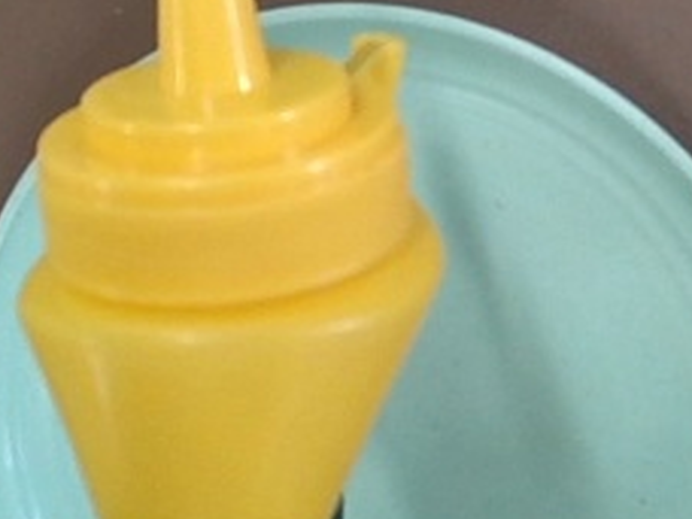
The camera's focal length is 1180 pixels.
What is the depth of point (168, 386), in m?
0.112
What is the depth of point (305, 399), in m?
0.114
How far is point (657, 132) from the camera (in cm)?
22.7
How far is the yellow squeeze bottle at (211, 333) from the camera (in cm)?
12.0
